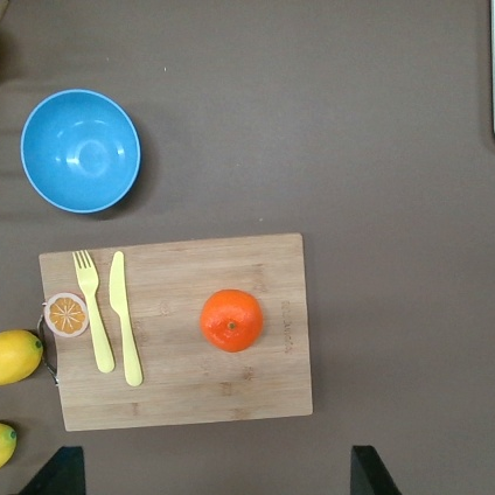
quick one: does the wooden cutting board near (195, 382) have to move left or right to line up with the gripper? Right.
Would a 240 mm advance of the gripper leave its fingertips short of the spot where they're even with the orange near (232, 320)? Yes.
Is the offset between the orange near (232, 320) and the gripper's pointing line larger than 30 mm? No.
